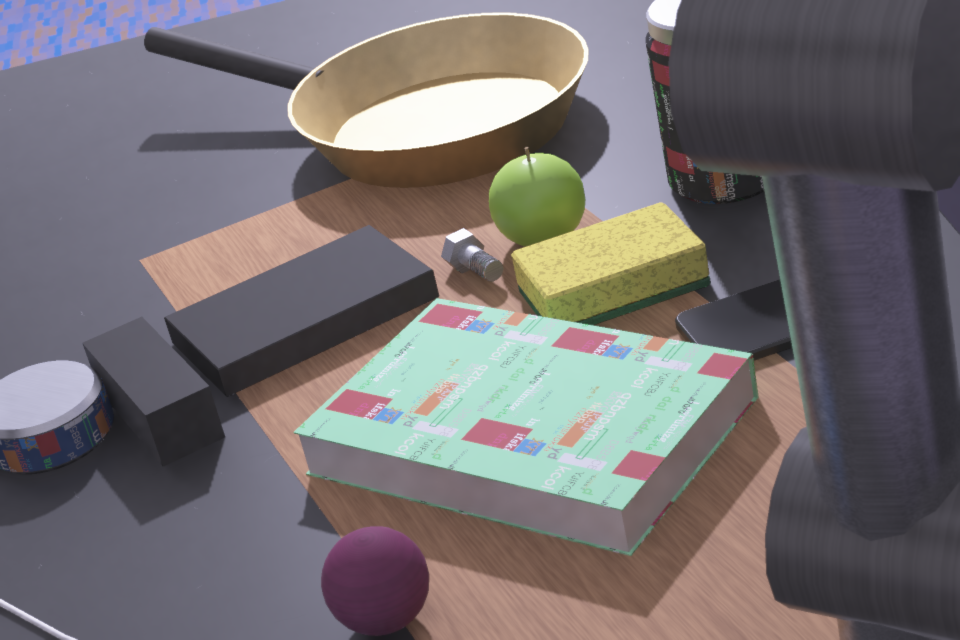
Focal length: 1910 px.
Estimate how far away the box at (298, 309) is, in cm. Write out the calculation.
Physical size ≈ 16.7 cm
Opposite edges: (190, 359), (415, 257)
Size in the image = sqrt((415 - 190)^2 + (359 - 257)^2) = 247 px
Depth = focal length * physical size / size in the image = 1910 * 16.7 / 247 = 129.1 cm
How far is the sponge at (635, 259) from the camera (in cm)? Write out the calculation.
Physical size ≈ 11.9 cm
Opposite edges: (524, 297), (699, 239)
Size in the image = sqrt((699 - 524)^2 + (297 - 239)^2) = 184 px
Depth = focal length * physical size / size in the image = 1910 * 11.9 / 184 = 123.5 cm
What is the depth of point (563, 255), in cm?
124.8
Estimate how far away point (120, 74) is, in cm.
175.6
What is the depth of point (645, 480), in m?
1.024
